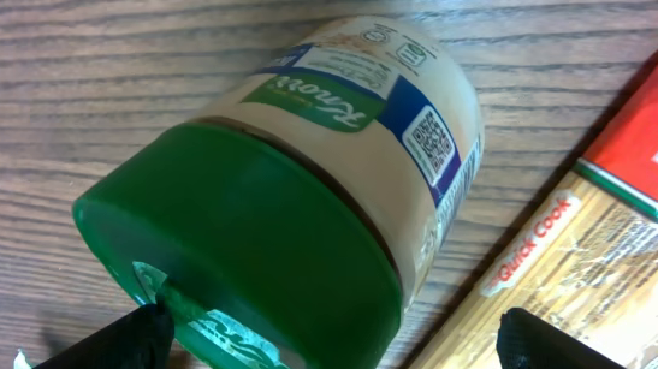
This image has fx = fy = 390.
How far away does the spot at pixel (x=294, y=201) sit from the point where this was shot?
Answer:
0.074 meters
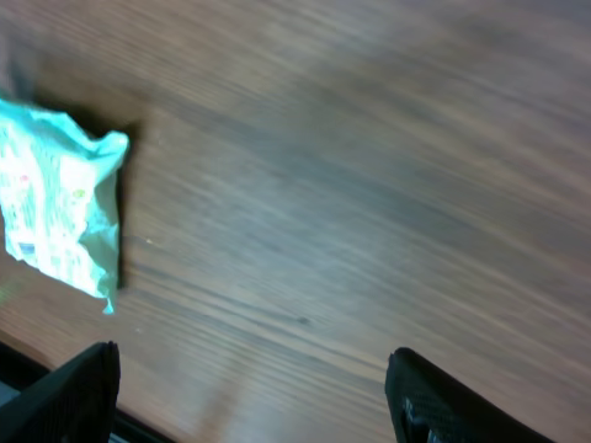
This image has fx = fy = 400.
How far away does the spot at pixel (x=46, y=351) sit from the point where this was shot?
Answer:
0.321 meters
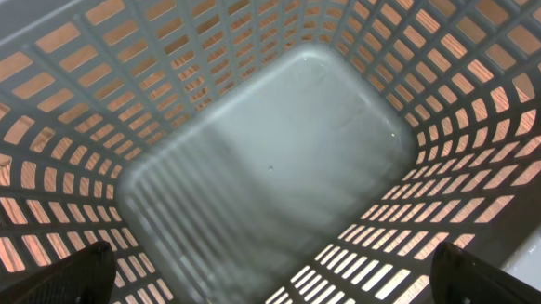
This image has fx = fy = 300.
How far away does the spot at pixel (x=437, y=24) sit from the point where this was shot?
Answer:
0.278 meters
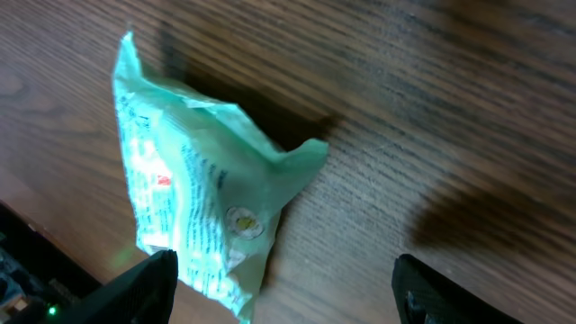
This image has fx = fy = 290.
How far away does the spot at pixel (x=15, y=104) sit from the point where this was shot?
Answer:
0.196 meters
